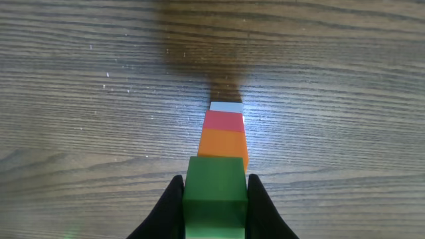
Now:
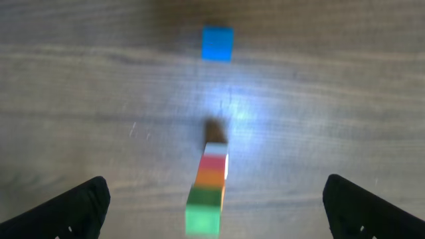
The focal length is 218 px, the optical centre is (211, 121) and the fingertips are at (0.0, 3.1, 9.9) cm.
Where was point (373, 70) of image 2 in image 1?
out of view
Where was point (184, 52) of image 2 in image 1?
out of view
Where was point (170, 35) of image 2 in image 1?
out of view
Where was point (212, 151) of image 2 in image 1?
[221, 108]
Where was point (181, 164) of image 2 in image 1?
[176, 132]
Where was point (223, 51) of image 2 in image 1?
out of view
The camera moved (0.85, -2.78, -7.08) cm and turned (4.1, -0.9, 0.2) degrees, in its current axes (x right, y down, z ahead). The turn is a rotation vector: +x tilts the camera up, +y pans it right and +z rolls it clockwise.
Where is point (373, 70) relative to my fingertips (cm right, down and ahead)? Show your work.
In image 1: out of view, so can't triangulate
Depth by eye ≈ 21.3 cm
Right of the camera ≈ 16.0 cm
Down from the camera ≈ -5.1 cm
Offset = (right, down, depth) − fingertips = (16.0, -5.1, 21.3) − (0.0, 3.1, 9.9) = (16.0, -8.2, 11.4) cm
Would closing now pinch that exact spot? no
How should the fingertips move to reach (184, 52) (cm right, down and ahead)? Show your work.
In image 1: out of view, so can't triangulate
Depth by eye ≈ 21.9 cm
Right of the camera = (x − centre x) × depth ÷ focal length = (184 − 211) × 21.9 ÷ 218 = -2.7 cm
Down from the camera = (y − centre y) × depth ÷ focal length = (52 − 121) × 21.9 ÷ 218 = -6.9 cm
Offset = (right, down, depth) − fingertips = (-2.7, -6.9, 21.9) − (0.0, 3.1, 9.9) = (-2.7, -10.0, 12.0) cm
Would closing now pinch that exact spot? no
